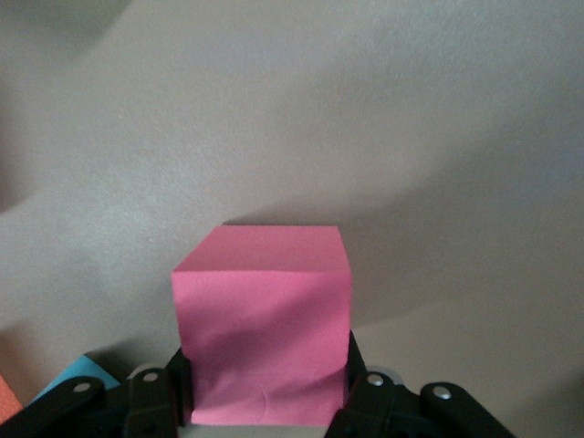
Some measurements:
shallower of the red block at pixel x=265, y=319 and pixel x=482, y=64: the red block at pixel x=265, y=319
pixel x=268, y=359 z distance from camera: 12.3 cm
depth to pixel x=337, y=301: 11.8 cm
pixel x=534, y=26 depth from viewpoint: 15.0 cm
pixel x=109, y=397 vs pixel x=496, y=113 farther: pixel x=496, y=113
